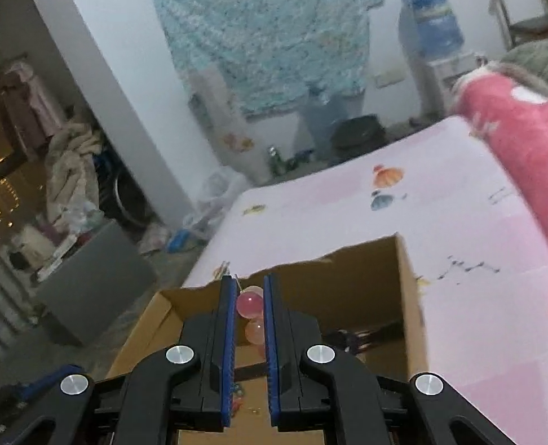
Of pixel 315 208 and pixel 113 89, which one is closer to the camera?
pixel 315 208

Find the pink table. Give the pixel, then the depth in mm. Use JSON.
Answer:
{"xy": [498, 340], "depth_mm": 260}

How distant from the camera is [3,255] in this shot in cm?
192.2

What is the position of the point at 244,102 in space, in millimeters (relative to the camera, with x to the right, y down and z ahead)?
(-174, -723, 2005)

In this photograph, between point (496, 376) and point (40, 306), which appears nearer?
point (496, 376)

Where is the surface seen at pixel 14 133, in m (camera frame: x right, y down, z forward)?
(-1.852, -0.617, 1.933)

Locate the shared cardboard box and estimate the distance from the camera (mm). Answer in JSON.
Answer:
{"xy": [408, 284], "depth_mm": 263}

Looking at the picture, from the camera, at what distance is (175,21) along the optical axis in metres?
1.77

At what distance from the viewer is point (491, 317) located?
283mm

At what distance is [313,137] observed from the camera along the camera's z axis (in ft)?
6.36

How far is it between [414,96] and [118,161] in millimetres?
1827

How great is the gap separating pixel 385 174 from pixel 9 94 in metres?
2.41

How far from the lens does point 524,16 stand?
1295 millimetres

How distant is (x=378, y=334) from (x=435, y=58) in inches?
64.57

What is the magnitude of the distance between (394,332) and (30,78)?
8.442 feet

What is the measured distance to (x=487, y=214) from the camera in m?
0.39

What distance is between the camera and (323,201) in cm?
64.4

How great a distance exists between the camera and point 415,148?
2.025ft

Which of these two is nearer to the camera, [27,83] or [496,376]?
[496,376]
